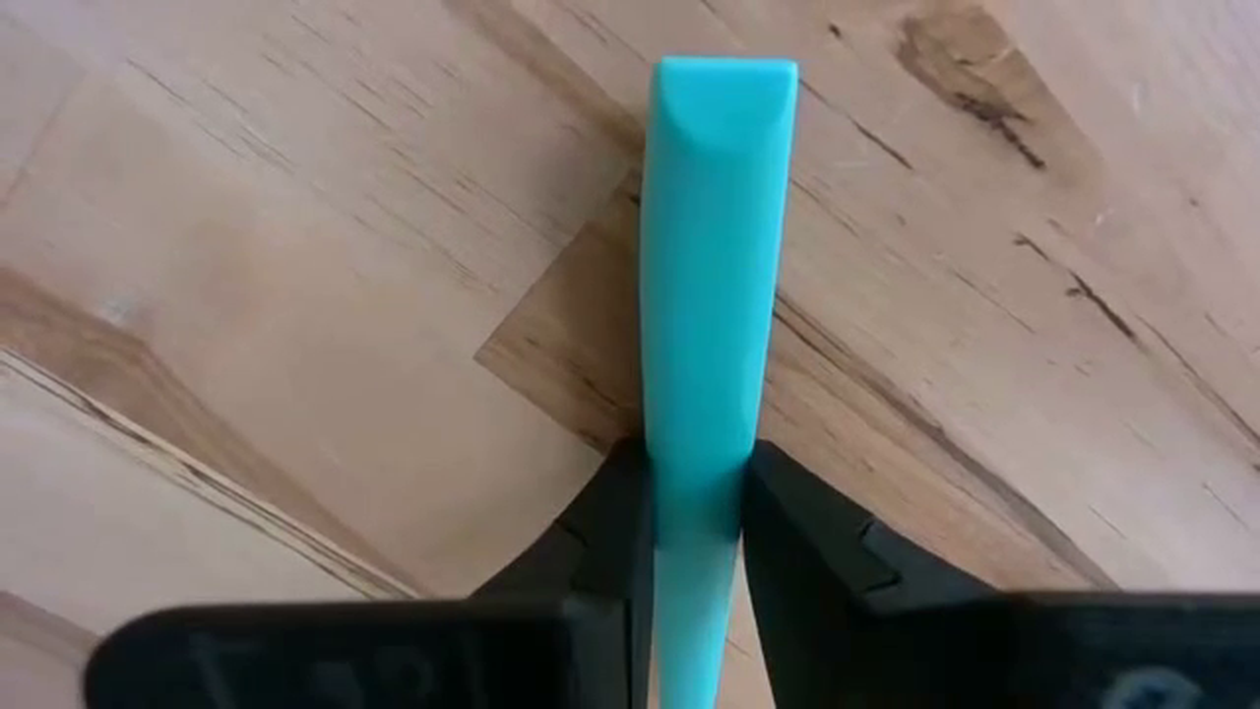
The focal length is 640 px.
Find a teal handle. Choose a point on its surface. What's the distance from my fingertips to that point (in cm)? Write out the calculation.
Where the fingertips would meet: pixel (703, 464), depth ≈ 10.9 cm
Teal handle: pixel (723, 99), depth ≈ 7.1 cm
Ahead = object depth - fingertip depth = 7.1 - 10.9 = -3.8 cm
Right of the fingertips ≈ -0.1 cm
Down from the fingertips ≈ -4.7 cm
Straight-line distance = √(ahead² + right² + down²) = √((-3.8)² + (-0.1)² + (-4.7)²) = 6.0 cm
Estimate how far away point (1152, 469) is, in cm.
11.0
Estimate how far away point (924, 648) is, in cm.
4.7
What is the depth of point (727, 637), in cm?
11.7
